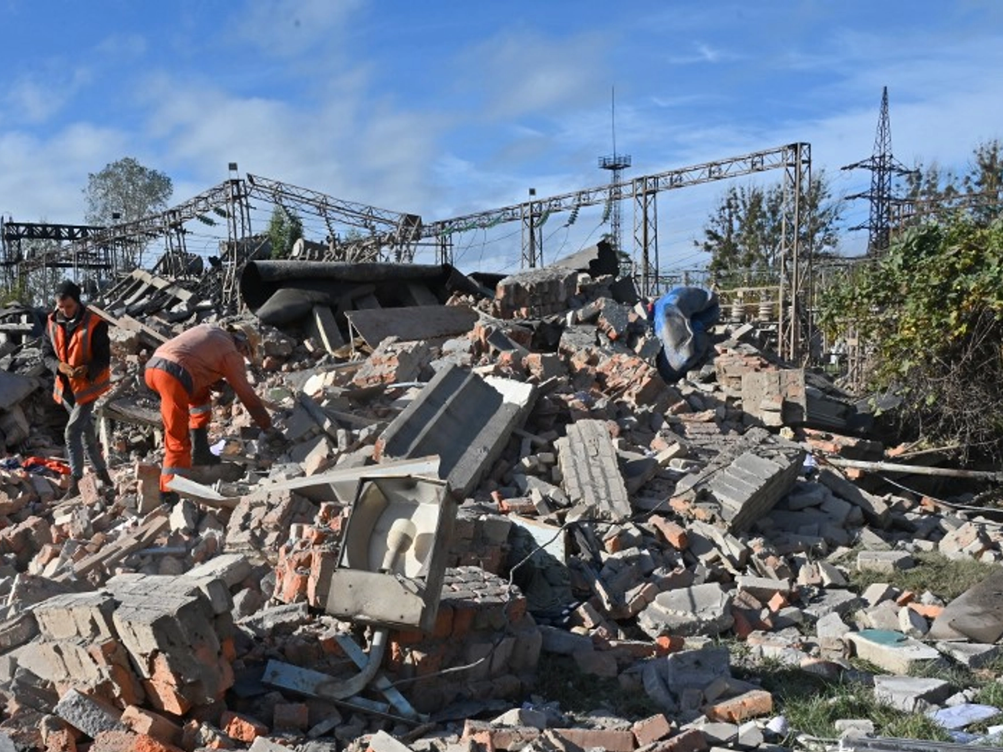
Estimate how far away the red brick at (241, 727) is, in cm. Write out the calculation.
Opposite edges: (221, 717), (267, 732)
True size ≈ 21.3 cm
Size in the image = √((267 − 221)² + (732 − 717)²) = 48 px
Focal length ≈ 980 px
Depth = focal length × true size ÷ size in the image = 980 × 21.3 ÷ 48 = 434.9 cm
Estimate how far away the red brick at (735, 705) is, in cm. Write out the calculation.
Opposite edges: (708, 718), (773, 698)
True size ≈ 31.7 cm
Size in the image = √((773 − 708)² + (718 − 698)²) = 68 px
Depth = focal length × true size ÷ size in the image = 980 × 31.7 ÷ 68 = 456.9 cm
